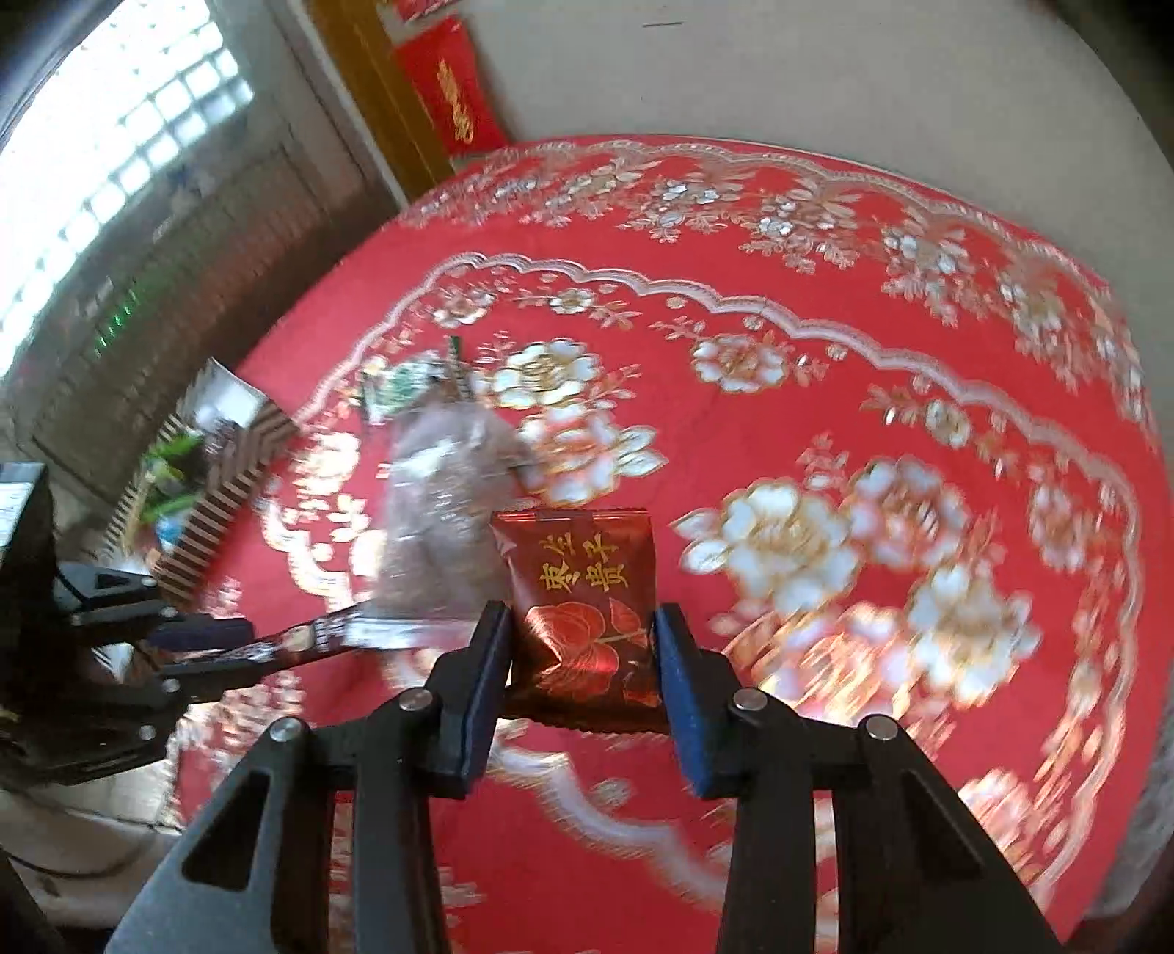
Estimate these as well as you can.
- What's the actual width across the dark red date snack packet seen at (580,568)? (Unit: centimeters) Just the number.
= 3.4
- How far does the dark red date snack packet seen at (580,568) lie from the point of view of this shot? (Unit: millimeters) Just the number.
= 114
